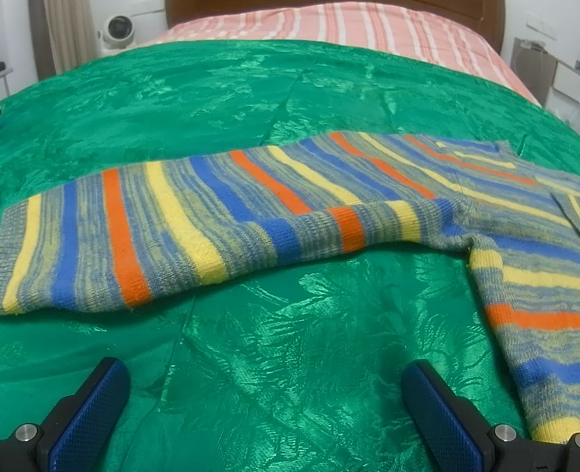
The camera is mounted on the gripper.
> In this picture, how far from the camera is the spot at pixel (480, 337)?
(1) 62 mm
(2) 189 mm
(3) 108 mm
(3) 108 mm
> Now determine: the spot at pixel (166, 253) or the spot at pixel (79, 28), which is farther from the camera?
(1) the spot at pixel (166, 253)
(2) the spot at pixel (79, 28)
(2) the spot at pixel (79, 28)
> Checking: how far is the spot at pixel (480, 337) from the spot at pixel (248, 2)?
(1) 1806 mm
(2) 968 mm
(1) 1806 mm
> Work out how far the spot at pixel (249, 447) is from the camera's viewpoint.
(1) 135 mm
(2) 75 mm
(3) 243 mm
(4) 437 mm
(2) 75 mm
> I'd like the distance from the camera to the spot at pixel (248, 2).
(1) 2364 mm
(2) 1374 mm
(2) 1374 mm
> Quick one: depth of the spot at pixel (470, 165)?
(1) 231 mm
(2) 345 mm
(1) 231 mm
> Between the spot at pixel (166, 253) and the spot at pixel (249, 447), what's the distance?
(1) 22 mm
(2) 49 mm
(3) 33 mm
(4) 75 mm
(4) 75 mm
